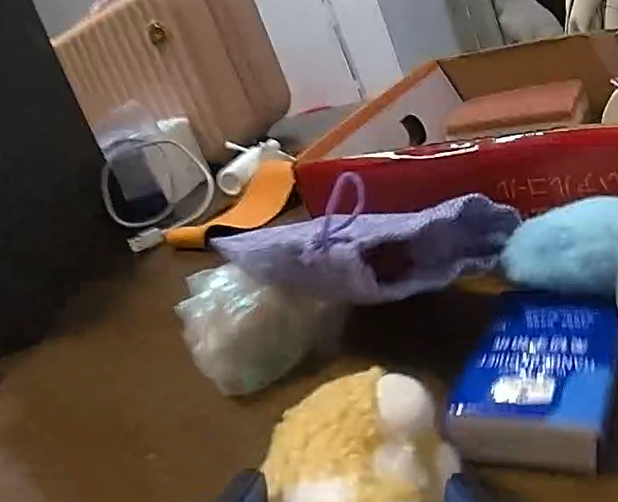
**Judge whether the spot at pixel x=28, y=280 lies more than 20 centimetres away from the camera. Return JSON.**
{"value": true}

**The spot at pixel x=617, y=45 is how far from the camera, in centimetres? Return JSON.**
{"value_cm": 42.6}

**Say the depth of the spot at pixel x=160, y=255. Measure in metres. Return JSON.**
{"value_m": 0.549}

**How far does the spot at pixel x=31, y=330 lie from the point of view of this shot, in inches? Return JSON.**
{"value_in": 19.2}

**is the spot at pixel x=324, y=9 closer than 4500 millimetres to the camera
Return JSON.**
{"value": true}

